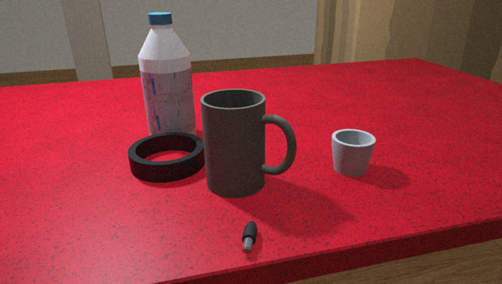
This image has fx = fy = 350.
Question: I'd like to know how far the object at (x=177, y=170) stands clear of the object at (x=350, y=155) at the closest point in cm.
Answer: 16 centimeters

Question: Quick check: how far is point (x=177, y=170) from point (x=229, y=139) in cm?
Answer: 9 centimeters

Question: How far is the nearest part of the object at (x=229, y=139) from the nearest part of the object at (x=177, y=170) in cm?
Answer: 2 centimeters

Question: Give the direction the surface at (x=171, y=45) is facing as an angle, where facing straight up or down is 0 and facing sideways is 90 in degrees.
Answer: 58°

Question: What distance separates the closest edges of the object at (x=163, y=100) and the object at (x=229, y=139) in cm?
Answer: 10 centimeters

